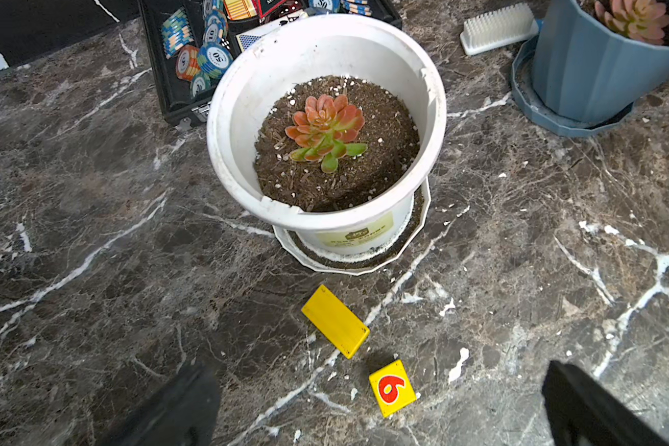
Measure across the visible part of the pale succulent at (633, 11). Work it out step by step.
Real size ≈ 5.3 cm
Opposite edges: (610, 3), (668, 24)
Size in pixels = √((668 - 610)² + (24 - 3)²) = 62 px
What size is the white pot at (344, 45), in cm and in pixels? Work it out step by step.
Real size ≈ 16.1 cm
Opposite edges: (270, 223), (388, 25)
Size in pixels = √((388 - 270)² + (223 - 25)²) = 230 px
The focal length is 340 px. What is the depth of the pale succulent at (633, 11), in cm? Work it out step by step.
Distance from the camera = focal length · real size / size in pixels = 340 · 5.3 / 62 = 29.1 cm
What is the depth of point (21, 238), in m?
0.36
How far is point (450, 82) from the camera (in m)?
0.41
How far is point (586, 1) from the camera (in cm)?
33.7
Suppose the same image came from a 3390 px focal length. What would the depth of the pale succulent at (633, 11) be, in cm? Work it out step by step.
Distance from the camera = focal length · real size / size in pixels = 3390 · 5.3 / 62 = 289.8 cm
